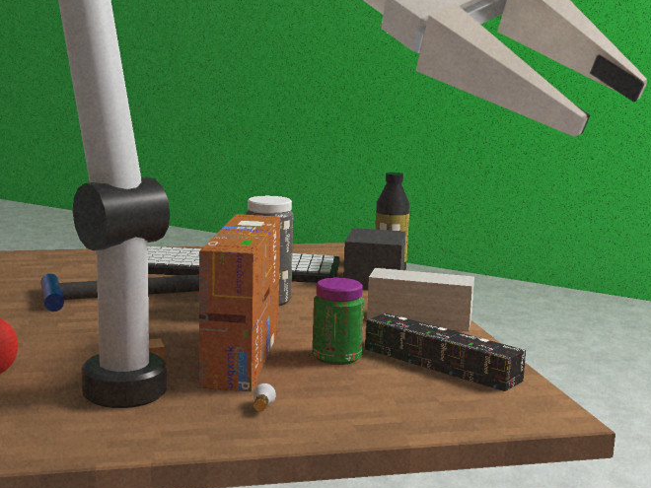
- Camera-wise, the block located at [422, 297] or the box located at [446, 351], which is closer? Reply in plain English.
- Looking at the block located at [422, 297] and the box located at [446, 351], what sits nearer the lens is the box.
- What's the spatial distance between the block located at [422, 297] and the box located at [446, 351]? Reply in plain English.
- A string stretched from the block located at [422, 297] to the box located at [446, 351] would measure 0.173m.
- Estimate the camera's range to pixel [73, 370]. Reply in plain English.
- Pixel [73, 370] appears at a camera distance of 1.026m.
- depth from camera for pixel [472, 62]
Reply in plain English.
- The distance between the camera and pixel [472, 62] comes out to 0.523m.
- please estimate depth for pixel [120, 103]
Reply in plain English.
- Measured from the camera, pixel [120, 103] is 0.905m away.
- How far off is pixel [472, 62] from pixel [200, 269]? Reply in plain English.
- From pixel [200, 269] to pixel [472, 62] it is 0.504m.
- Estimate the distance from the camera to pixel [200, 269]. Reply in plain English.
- By my estimate, pixel [200, 269] is 0.957m from the camera.
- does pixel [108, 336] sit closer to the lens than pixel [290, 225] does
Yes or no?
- yes
